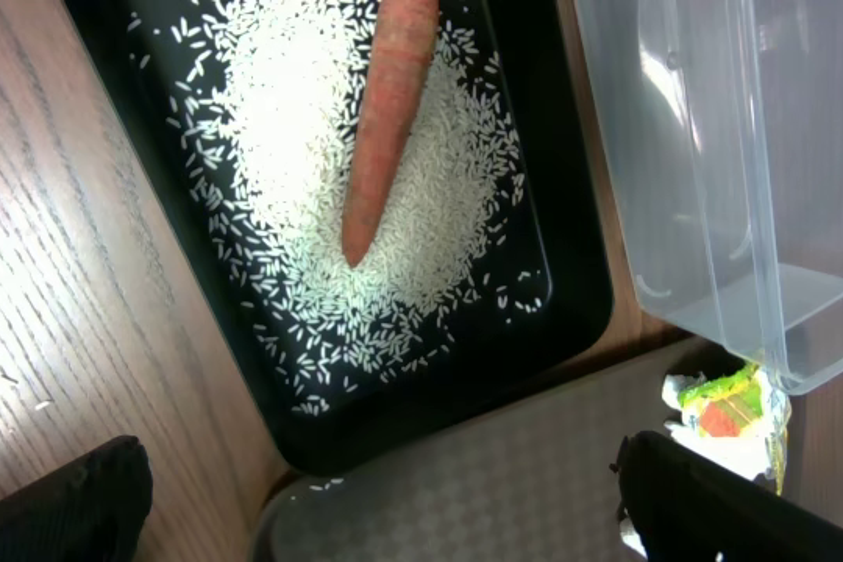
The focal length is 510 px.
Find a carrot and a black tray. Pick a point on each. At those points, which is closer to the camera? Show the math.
Carrot: pixel (403, 44), depth ≈ 21.5 cm
Black tray: pixel (487, 375), depth ≈ 28.7 cm
Compare the depths: 21.5 < 28.7
Answer: carrot
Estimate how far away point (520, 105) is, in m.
0.262
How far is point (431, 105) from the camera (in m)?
0.252
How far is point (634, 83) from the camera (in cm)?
25.4
